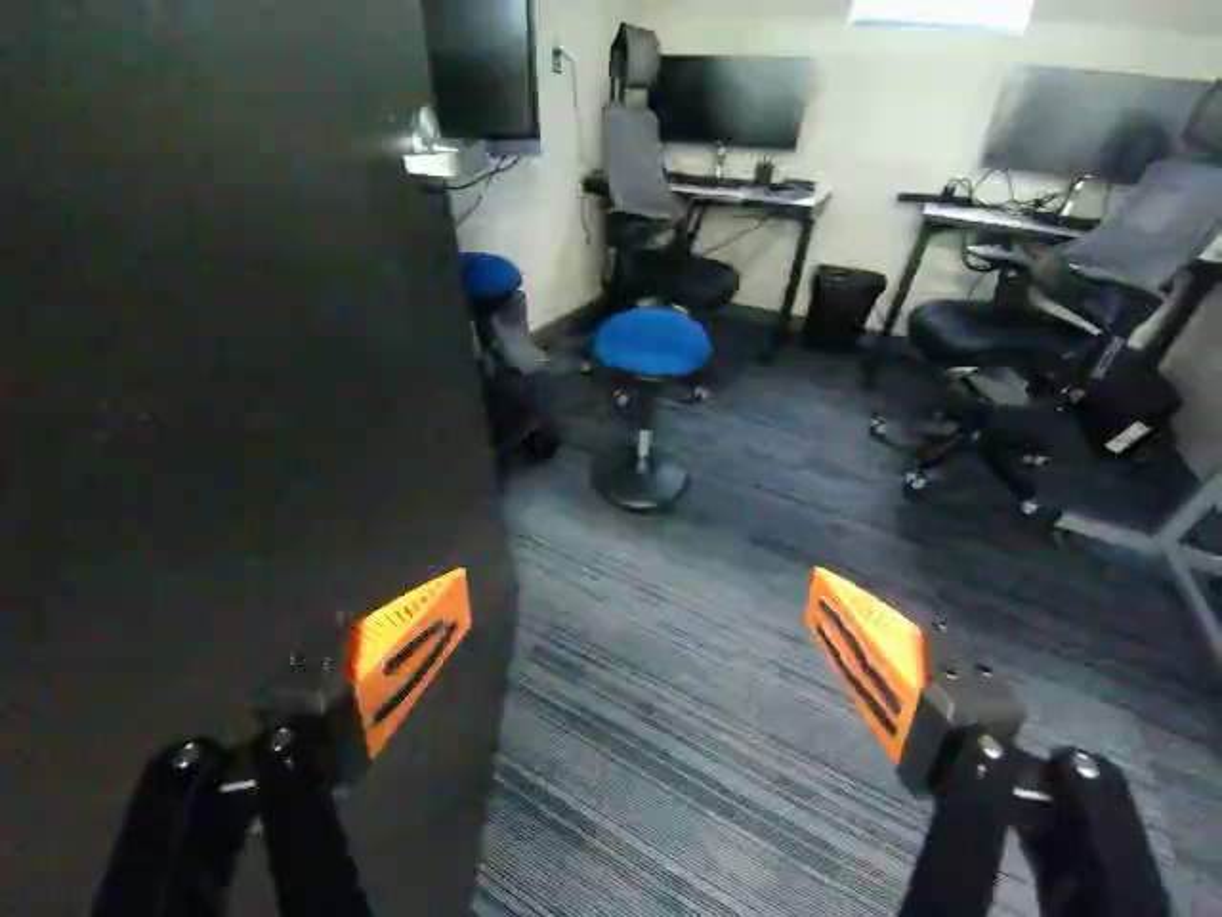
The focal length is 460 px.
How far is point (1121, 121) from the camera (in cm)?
170.2
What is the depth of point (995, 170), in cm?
205.3
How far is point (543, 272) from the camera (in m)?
2.387
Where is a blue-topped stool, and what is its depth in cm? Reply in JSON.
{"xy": [650, 342], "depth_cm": 123.2}
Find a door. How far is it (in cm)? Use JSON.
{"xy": [251, 423], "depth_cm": 31.2}
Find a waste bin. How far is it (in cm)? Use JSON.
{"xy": [844, 304], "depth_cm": 246.6}
